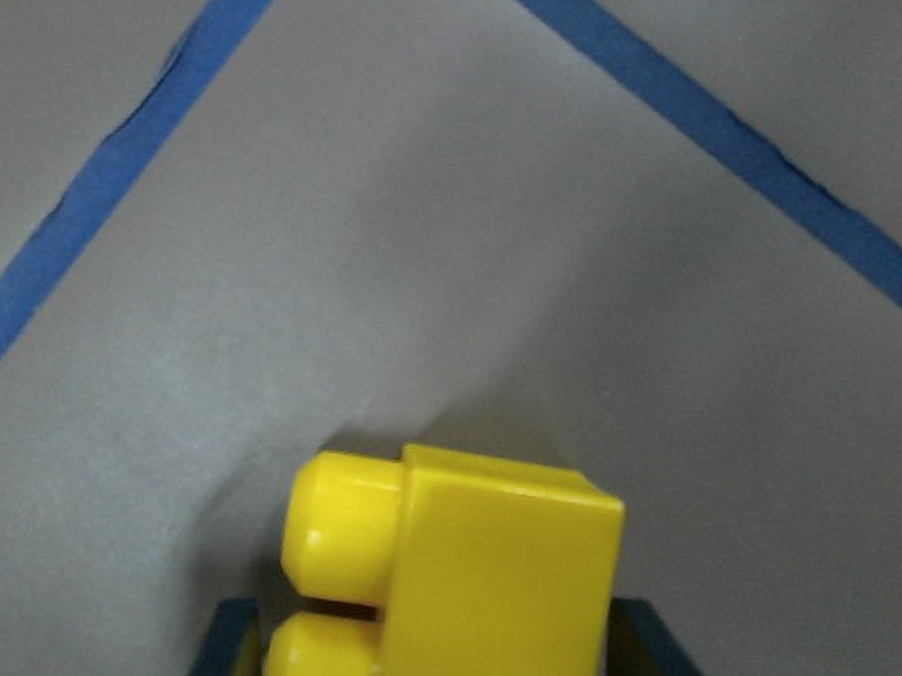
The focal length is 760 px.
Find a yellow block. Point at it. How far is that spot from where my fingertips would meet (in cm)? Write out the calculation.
Where the fingertips would meet: pixel (441, 625), depth ≈ 16.0 cm
Yellow block: pixel (482, 555), depth ≈ 13.1 cm
Forward = object depth - fingertip depth = 13.1 - 16.0 = -2.9 cm
Right of the fingertips ≈ 0.5 cm
Down from the fingertips ≈ -2.3 cm
Total distance = √(forward² + right² + down²) = √((-2.9)² + 0.5² + (-2.3)²) = 3.7 cm
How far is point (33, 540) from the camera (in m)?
0.158
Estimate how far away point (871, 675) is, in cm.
16.2
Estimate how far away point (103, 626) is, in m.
0.158
